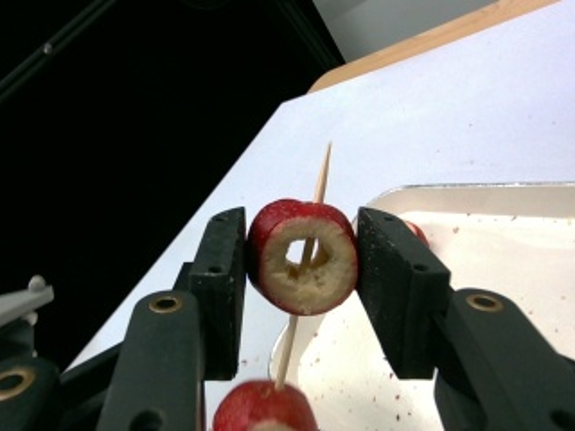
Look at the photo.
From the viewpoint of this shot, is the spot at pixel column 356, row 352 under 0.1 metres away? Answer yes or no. No
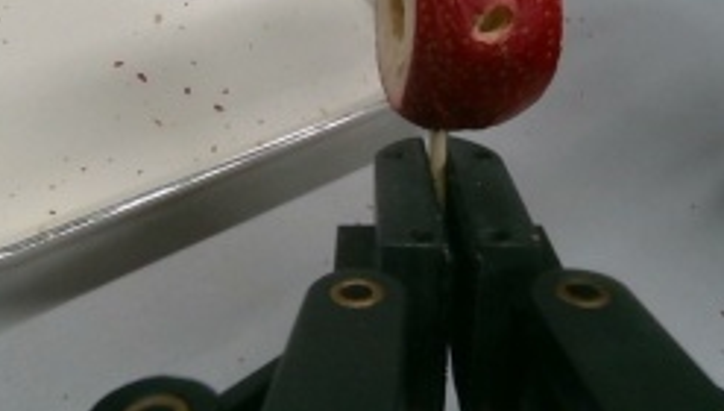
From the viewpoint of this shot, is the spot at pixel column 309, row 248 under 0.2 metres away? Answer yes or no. Yes
